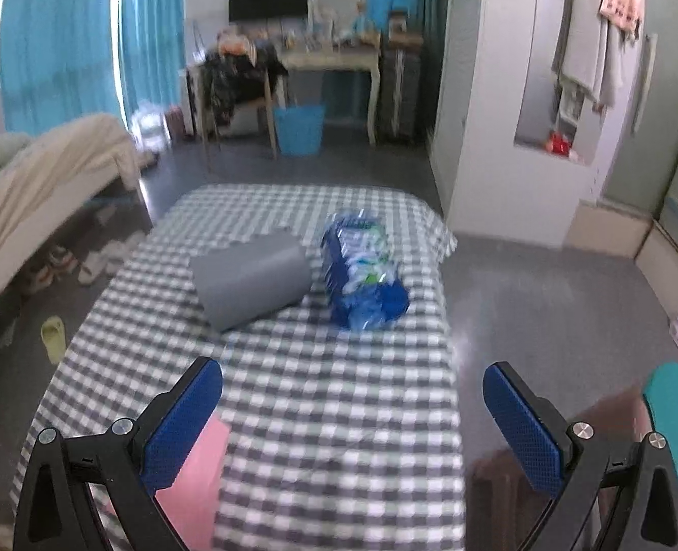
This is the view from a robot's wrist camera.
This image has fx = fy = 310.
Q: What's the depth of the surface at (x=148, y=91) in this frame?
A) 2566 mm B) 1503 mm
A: A
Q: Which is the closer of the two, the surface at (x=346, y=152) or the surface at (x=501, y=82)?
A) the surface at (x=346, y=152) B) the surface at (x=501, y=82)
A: B
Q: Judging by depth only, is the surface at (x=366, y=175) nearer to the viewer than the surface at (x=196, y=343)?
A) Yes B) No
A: B
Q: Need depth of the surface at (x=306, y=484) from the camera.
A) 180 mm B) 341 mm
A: A
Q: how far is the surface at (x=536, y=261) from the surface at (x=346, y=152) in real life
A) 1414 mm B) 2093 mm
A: A
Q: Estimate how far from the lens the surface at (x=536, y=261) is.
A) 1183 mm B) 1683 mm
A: A
